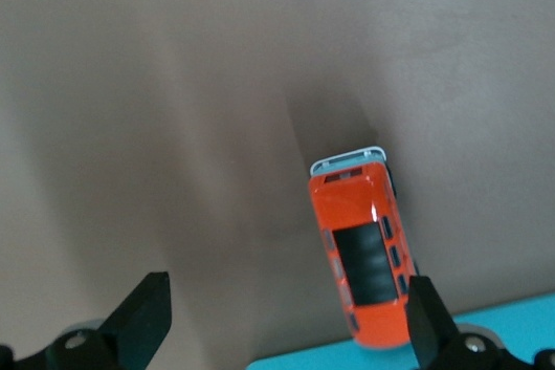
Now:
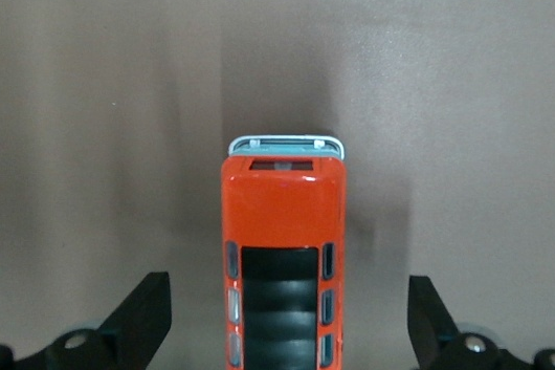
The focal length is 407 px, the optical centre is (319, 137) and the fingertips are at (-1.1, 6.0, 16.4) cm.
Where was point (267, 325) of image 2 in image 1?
[360, 275]
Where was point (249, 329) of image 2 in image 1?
[350, 280]
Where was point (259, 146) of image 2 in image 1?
[328, 165]
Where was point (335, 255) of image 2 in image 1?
[391, 222]
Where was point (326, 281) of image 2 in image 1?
[389, 240]
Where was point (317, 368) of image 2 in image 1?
[399, 296]
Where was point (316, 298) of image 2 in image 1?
[386, 252]
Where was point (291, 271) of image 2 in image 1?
[366, 239]
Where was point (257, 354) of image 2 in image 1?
[359, 294]
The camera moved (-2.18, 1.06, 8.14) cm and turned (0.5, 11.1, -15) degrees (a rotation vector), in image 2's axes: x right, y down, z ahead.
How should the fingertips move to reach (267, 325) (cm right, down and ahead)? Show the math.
Match in image 1: (360, 275)
Lens distortion: small
With the camera's turn undone = (360, 275) rotated by (-0.5, -11.1, 15) degrees = (244, 276)
Parallax in y = 276 - 325 = -49 px
Pixels from centre = 276 - 137 = 139 px
Depth = (focal length · move down - pixels from centre · move ahead) / parallax = (407 · 1.06 - 139 · 8.14) / (-49) = (431.42 - 1131.46) / (-49) = -700.04 / (-49) = 14.3 cm
Right of the camera = (x - centre x) · depth / focal length = (267 - 319) · 14.3 / 407 = -1.8 cm
Down from the camera = (y - centre y) · depth / focal length = (325 - 137) · 14.3 / 407 = 6.6 cm
From the fingertips = (right, down, depth) - fingertips = (-1.8, 6.6, 14.3) - (-1.1, 6.0, 16.4) = (-0.7, 0.6, -2.1) cm
Between the fingers? yes
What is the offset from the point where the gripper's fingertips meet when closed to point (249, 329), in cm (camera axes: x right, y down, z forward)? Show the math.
Match in image 1: (350, 280)
Lens distortion: small
With the camera's turn undone = (350, 280) rotated by (-0.5, -11.1, 15) degrees = (232, 279)
Parallax in y = 279 - 329 = -50 px
Pixels from centre = 279 - 137 = 142 px
Depth = (focal length · move down - pixels from centre · move ahead) / parallax = (407 · 1.06 - 142 · 8.14) / (-50) = (431.42 - 1155.88) / (-50) = -724.46 / (-50) = 14.5 cm
Right of the camera = (x - centre x) · depth / focal length = (249 - 319) · 14.5 / 407 = -2.5 cm
Down from the camera = (y - centre y) · depth / focal length = (329 - 137) · 14.5 / 407 = 6.8 cm
From the fingertips = (right, down, depth) - fingertips = (-2.5, 6.8, 14.5) - (-1.1, 6.0, 16.4) = (-1.4, 0.8, -1.9) cm
Between the fingers? yes
